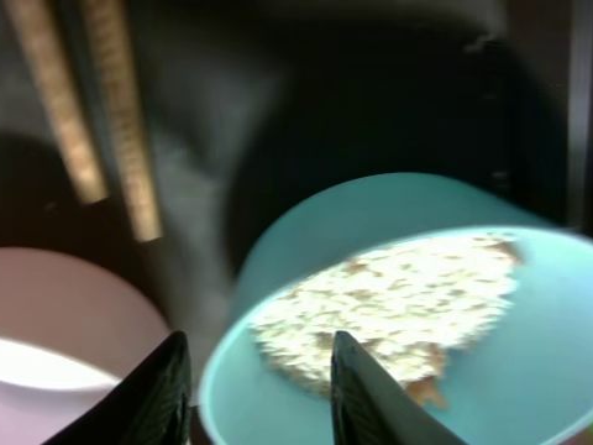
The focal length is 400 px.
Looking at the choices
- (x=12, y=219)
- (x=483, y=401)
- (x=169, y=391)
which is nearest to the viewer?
(x=169, y=391)

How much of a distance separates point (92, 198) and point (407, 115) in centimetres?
9.7

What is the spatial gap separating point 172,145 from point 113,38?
31mm

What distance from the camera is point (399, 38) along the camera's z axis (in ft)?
0.343

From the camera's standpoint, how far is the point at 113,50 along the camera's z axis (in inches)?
3.75

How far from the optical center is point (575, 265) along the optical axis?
11.8 centimetres

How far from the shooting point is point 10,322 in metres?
0.092

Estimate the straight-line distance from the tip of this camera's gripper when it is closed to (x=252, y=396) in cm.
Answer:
5.2

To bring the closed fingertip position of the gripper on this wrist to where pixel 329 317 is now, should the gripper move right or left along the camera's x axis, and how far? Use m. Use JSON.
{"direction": "right", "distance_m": 0.021}

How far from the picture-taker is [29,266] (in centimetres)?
11.6

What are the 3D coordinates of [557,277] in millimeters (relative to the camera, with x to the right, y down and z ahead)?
(78, 16, 128)

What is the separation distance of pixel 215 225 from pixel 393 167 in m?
0.059

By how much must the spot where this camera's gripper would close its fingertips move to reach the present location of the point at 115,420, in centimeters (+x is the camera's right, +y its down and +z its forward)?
(-1.7, -0.5, -3.8)

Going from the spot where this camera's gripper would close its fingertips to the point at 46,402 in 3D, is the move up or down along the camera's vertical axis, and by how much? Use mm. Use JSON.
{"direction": "down", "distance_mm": 47}

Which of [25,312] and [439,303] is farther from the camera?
[439,303]

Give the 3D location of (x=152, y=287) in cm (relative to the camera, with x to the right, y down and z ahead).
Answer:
(-5.3, 2.4, 14.2)

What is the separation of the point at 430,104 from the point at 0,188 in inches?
5.11

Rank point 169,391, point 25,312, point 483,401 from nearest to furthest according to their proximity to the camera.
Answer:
point 169,391, point 25,312, point 483,401

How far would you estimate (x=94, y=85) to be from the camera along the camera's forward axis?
0.101m

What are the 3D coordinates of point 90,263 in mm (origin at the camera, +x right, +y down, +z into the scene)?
(-71, 14, 131)

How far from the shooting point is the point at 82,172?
112 mm

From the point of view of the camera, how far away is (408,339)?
15.4 centimetres

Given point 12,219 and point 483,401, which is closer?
point 12,219

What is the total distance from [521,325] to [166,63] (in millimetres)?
140

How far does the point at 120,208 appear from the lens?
0.402ft

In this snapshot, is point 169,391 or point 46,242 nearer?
point 169,391

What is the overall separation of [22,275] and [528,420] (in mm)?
164
